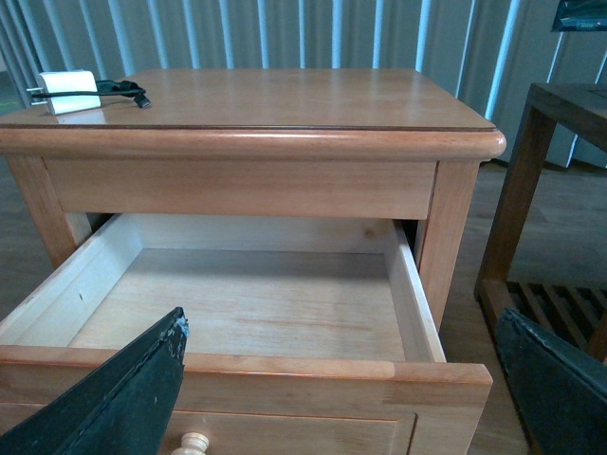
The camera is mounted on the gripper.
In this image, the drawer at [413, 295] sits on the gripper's right.
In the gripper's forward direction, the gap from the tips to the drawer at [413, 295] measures 182 millimetres.
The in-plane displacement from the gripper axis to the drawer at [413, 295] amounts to 86 millimetres to the right and 143 millimetres down.
